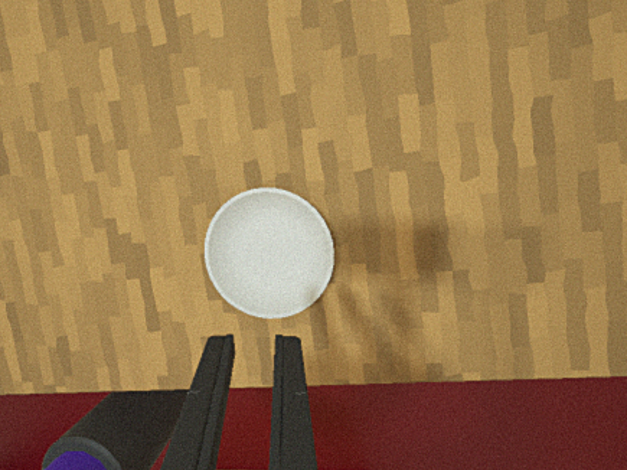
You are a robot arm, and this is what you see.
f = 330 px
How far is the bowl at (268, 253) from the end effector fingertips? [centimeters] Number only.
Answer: 16.5
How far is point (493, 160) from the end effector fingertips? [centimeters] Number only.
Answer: 22.2
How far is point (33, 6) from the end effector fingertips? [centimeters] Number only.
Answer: 35.3
